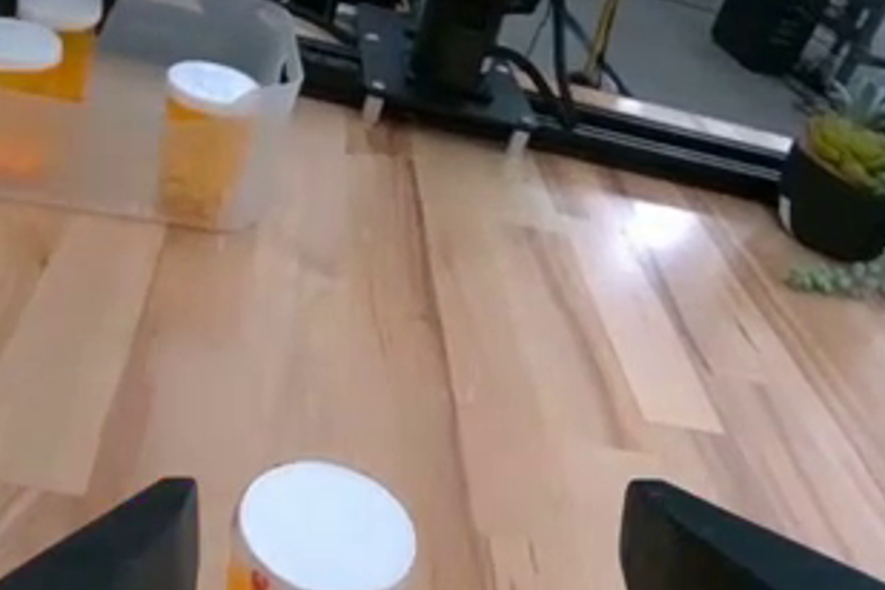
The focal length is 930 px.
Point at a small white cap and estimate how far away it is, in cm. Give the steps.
Pixel: (210, 87)
Opposite edges: (166, 79), (247, 95)
Apparent size = √((247 - 166)² + (95 - 79)²) = 83 px
Actual size ≈ 3.8 cm
Distance from the camera = focal length × actual size / apparent size = 930 × 3.8 / 83 = 42.6 cm
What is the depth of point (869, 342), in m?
0.547
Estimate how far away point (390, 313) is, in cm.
45.0
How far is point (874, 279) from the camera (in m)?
0.596
